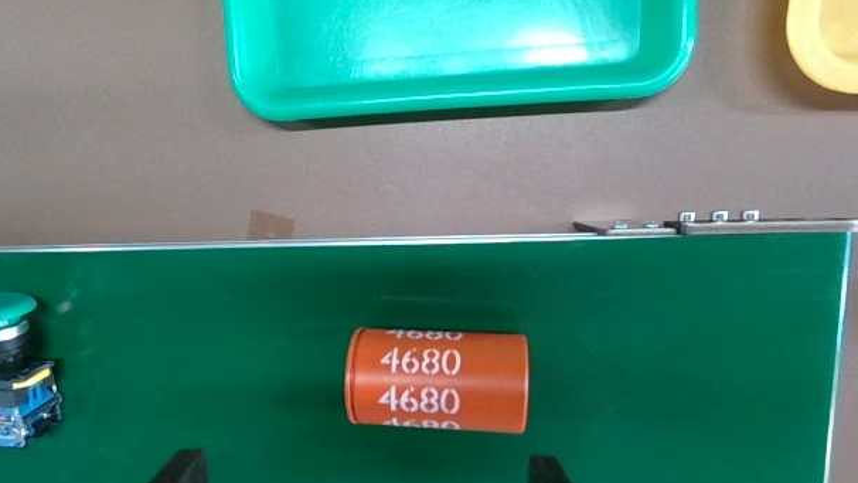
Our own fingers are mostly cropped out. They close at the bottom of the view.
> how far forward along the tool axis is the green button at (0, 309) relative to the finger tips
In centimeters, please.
The green button at (0, 309): 11.8cm.
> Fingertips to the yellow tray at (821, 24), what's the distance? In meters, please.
I estimate 0.325m.
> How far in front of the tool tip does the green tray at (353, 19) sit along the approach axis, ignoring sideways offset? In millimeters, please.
About 180mm along the axis.
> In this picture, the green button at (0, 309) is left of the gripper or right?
That's left.
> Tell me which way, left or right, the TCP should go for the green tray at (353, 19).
Should be left.
